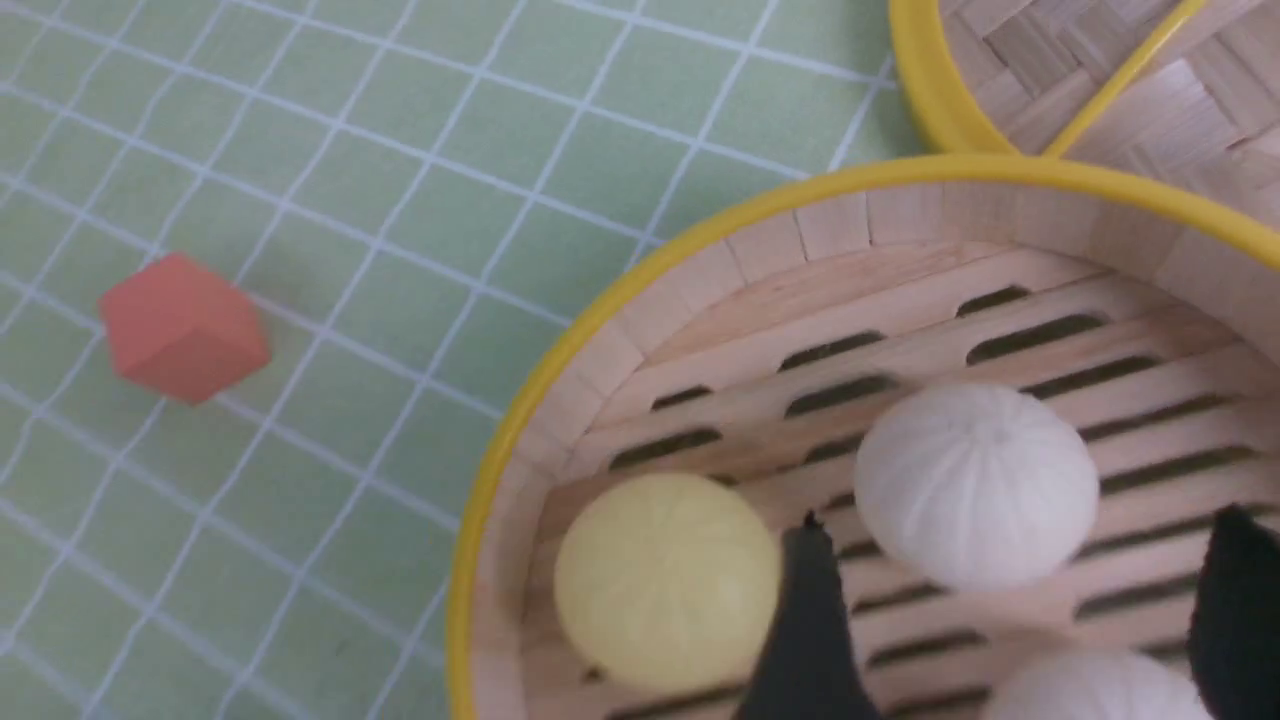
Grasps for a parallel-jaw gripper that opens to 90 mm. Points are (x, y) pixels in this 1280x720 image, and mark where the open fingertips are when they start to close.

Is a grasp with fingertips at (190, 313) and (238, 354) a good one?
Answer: No

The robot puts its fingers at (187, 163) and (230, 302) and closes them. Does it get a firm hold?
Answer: No

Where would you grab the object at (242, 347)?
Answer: [[134, 391], [280, 297]]

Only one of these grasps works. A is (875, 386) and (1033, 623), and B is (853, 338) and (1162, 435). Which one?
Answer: A

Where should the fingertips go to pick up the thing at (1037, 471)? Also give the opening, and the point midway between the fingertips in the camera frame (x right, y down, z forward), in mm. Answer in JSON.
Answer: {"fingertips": [[819, 447], [1140, 536]], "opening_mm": 79, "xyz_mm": [80, 29, 232]}

